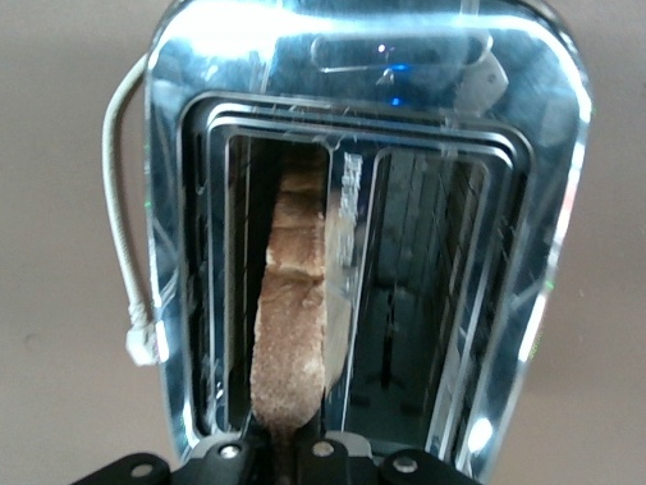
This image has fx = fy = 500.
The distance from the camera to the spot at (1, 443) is 54.3 cm.
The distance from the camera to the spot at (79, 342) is 46.3 cm.
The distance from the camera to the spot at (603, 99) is 31.0 cm.
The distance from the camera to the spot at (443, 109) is 15.0 cm.
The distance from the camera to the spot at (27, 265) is 43.5 cm.
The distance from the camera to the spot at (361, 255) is 17.7 cm.
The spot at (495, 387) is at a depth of 19.4 cm.
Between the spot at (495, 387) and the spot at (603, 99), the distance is 21.7 cm.
